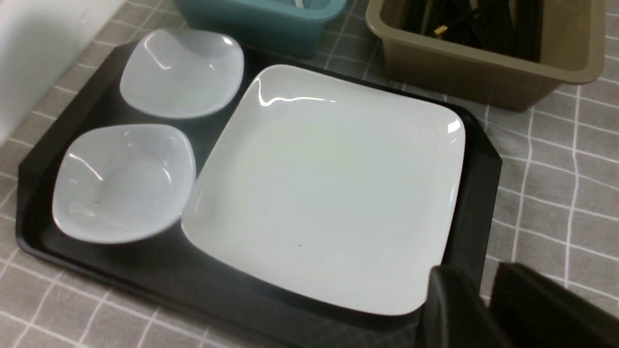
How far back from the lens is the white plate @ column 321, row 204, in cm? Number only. 42.6
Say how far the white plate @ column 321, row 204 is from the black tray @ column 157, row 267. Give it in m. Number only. 0.160
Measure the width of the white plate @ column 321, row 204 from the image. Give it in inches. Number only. 9.5
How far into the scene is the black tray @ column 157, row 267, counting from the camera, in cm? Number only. 39.5
